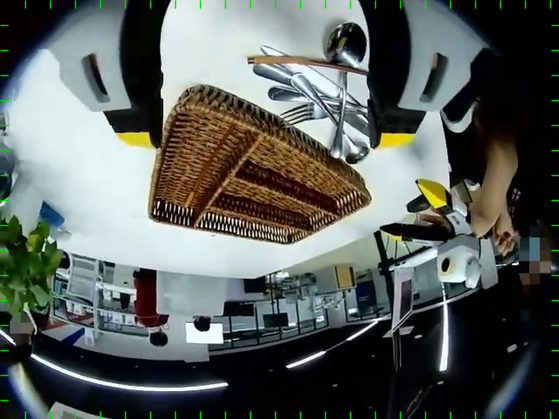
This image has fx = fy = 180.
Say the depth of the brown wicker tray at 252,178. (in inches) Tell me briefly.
The camera is separated from the brown wicker tray at 252,178 by 10.1 inches.
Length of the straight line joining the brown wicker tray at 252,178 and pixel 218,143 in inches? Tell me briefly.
distance from the brown wicker tray at 252,178 to pixel 218,143 is roughly 2.7 inches
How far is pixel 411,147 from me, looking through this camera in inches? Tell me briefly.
In camera coordinates, pixel 411,147 has a depth of 9.8 inches.
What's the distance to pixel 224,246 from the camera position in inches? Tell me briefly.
The z-distance from the camera to pixel 224,246 is 24.0 inches.
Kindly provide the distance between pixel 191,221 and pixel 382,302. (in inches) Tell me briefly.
A string stretched from pixel 191,221 to pixel 382,302 would measure 264.2 inches.
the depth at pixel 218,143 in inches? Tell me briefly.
The z-distance from the camera to pixel 218,143 is 9.0 inches.
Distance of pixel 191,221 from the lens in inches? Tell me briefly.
Pixel 191,221 sits 13.5 inches from the camera.
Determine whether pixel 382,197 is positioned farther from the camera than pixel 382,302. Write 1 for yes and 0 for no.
0
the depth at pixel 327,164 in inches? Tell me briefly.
The camera is separated from pixel 327,164 by 9.2 inches.
